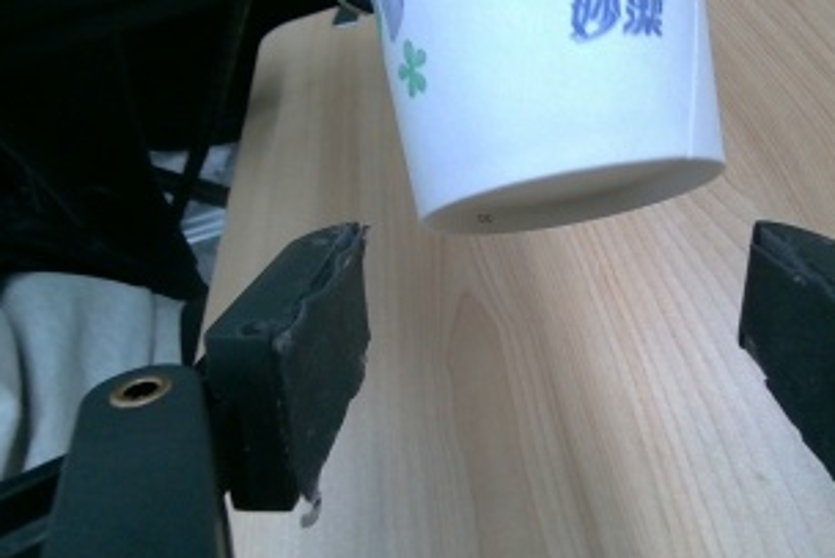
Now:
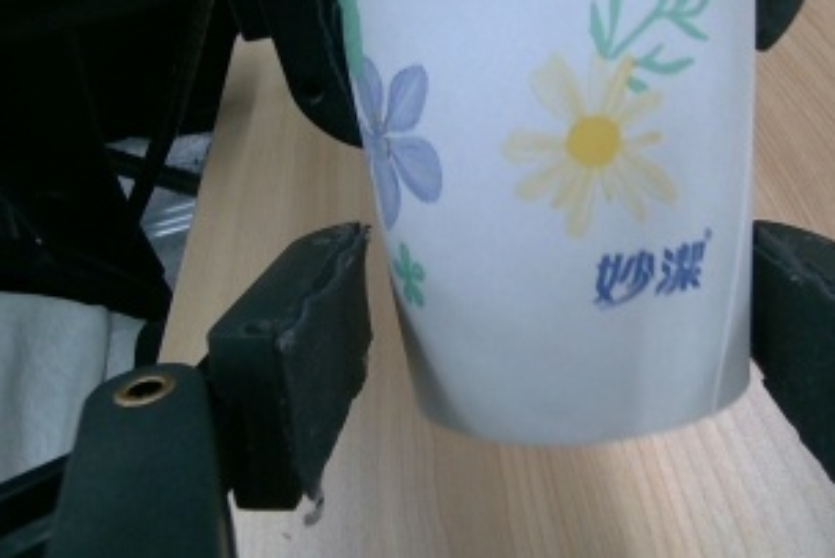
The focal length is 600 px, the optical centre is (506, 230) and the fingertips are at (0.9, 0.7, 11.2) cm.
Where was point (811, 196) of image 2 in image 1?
[790, 159]
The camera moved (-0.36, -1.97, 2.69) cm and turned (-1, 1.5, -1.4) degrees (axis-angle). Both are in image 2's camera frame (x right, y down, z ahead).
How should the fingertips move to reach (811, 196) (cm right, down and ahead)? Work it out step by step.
In image 1: (790, 159)
Lens distortion: small
Without the rotation = (790, 159) rotated by (1, -1.5, 1.4) degrees = (773, 156)
Parallax in y = 156 - 196 = -40 px
Pixels from centre = 156 - 230 = -74 px
Depth = (focal length * move down - pixels from centre * move ahead) / parallax = (600 * (-1.97) - (-74) * 2.69) / (-40) = (-1182 - (-199.06)) / (-40) = -982.94 / (-40) = 24.6 cm
Right of the camera = (x - centre x) * depth / focal length = (811 - 506) * 24.6 / 600 = 12.5 cm
Down from the camera = (y - centre y) * depth / focal length = (196 - 230) * 24.6 / 600 = -1.4 cm
From the fingertips = (right, down, depth) - fingertips = (12.5, -1.4, 24.6) - (0.9, 0.7, 11.2) = (11.6, -2.1, 13.4) cm
Between the fingers? no
